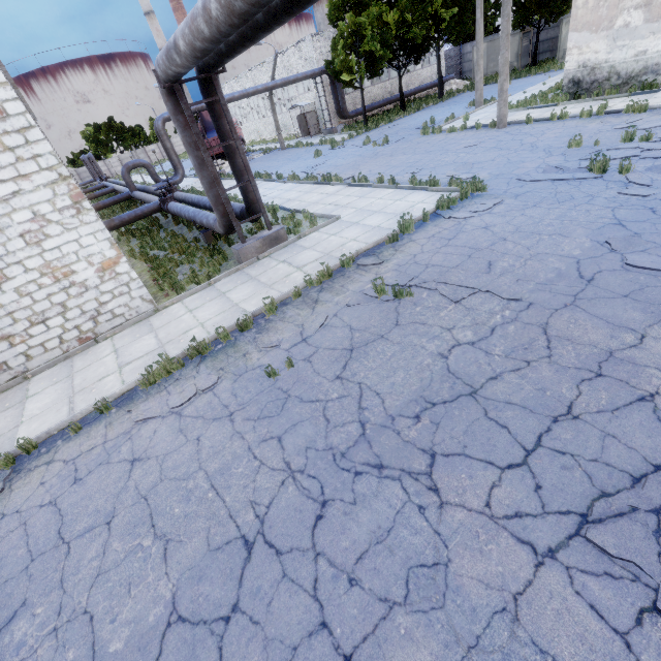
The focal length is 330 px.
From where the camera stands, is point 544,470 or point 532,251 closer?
point 544,470

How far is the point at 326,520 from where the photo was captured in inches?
146

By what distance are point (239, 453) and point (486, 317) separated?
4577mm

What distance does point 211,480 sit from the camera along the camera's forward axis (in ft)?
14.8

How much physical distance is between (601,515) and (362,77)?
33164 mm

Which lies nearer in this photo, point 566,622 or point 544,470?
point 566,622

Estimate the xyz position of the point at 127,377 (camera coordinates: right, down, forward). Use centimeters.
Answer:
(-437, 101, 711)

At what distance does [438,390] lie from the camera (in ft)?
15.5

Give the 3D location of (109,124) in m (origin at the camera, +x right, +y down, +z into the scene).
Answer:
(-45.37, -42.39, 68.00)

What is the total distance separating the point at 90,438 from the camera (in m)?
5.84

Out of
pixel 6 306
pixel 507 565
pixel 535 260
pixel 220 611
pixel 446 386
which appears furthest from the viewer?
pixel 6 306

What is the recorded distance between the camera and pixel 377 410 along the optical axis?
4.73m

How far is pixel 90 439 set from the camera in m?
5.82

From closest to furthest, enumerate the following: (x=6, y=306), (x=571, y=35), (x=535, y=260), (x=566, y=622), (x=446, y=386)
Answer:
(x=566, y=622) → (x=446, y=386) → (x=535, y=260) → (x=6, y=306) → (x=571, y=35)

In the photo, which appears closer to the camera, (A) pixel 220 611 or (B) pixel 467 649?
(B) pixel 467 649

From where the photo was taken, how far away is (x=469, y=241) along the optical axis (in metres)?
8.04

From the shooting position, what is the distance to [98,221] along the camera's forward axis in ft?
27.2

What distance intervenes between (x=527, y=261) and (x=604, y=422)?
3928 mm

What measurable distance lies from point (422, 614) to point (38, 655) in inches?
154

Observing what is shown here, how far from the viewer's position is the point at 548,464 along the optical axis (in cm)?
358

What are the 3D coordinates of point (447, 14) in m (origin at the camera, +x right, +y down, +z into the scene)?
(9.28, -24.97, 26.16)

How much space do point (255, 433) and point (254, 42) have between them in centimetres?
732

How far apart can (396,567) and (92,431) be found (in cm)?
570
